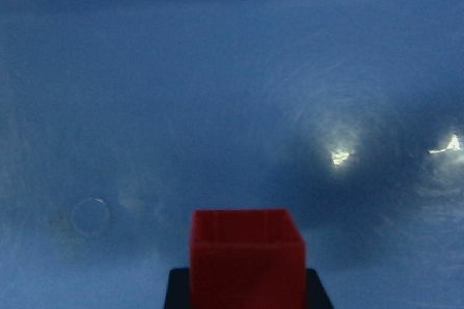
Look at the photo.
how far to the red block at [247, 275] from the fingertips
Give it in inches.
about 1.3 in

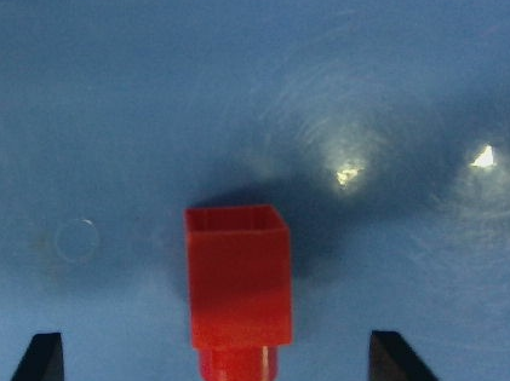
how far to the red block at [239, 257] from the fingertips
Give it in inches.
about 1.0 in

